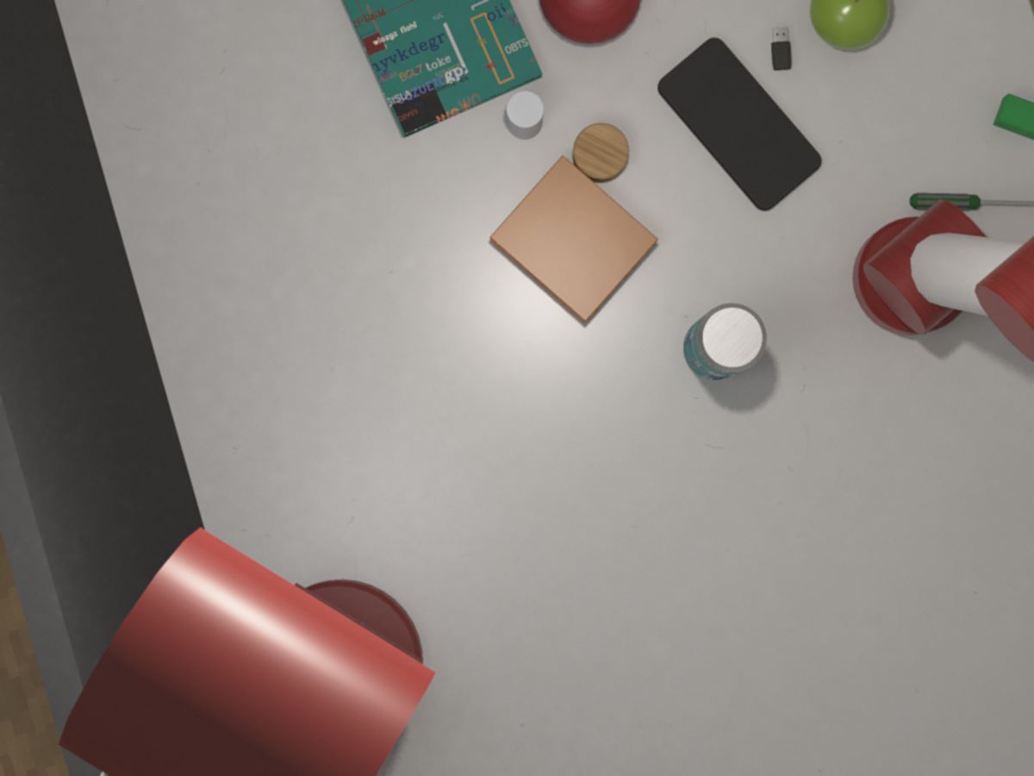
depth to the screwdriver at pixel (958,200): 1.62 m.
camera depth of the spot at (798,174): 1.62 m.
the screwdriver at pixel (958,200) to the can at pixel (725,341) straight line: 0.27 m.
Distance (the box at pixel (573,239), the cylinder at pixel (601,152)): 0.07 m.
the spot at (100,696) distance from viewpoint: 0.74 m.
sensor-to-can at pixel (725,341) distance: 1.49 m.
